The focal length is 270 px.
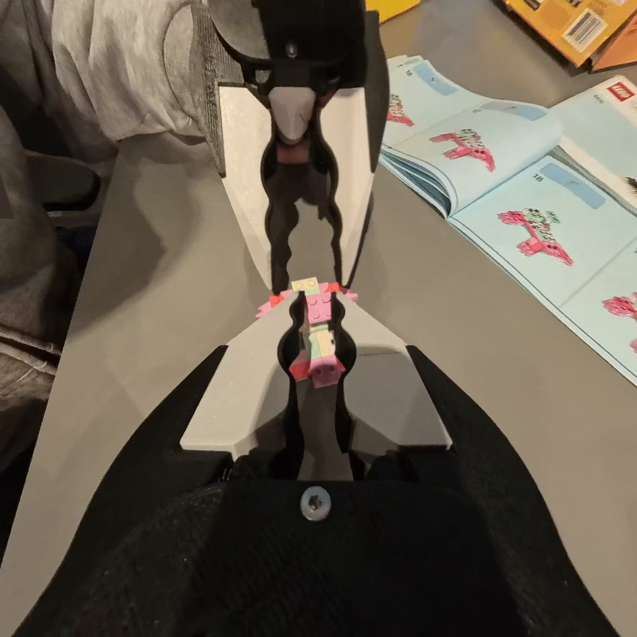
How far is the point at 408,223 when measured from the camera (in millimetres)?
214

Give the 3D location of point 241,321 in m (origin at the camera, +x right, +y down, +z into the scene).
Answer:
(-0.053, 0.002, 0.184)

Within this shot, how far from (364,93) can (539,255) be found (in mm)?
171

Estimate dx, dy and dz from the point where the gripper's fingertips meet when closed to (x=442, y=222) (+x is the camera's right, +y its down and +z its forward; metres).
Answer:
(0.100, -0.063, 0.062)

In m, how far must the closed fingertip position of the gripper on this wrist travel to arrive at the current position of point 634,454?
0.205

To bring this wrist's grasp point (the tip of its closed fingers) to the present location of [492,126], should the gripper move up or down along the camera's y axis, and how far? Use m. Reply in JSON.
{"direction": "up", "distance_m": 0.146}

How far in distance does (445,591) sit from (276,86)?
0.199 metres

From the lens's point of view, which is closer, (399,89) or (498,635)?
(498,635)

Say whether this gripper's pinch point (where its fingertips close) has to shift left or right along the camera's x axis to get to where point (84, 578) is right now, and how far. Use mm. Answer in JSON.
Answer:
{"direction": "left", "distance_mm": 39}

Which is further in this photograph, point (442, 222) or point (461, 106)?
point (461, 106)

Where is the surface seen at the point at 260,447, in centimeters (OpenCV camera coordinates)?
(-1.5, 3.2, 6.7)

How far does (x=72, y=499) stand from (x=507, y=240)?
1.073 ft

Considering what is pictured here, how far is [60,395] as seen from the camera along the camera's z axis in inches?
6.48

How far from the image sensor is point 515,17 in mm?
329

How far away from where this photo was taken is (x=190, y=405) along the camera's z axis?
0.074 meters

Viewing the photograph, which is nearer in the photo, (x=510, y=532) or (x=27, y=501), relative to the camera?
(x=510, y=532)

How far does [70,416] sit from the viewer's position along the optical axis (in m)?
0.160

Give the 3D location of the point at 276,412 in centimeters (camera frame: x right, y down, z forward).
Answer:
(-1.1, 2.5, 7.2)

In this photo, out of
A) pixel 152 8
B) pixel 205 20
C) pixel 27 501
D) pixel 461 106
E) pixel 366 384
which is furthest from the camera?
pixel 461 106

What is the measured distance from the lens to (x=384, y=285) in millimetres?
194

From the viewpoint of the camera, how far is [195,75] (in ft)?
0.421

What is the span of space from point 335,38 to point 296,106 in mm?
35

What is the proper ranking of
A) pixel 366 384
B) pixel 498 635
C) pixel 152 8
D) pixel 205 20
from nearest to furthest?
pixel 498 635
pixel 366 384
pixel 205 20
pixel 152 8

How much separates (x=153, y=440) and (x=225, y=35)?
6.70 inches

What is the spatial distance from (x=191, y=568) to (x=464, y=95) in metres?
0.383

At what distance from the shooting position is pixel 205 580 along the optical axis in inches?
1.63

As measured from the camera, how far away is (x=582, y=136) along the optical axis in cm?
24.8
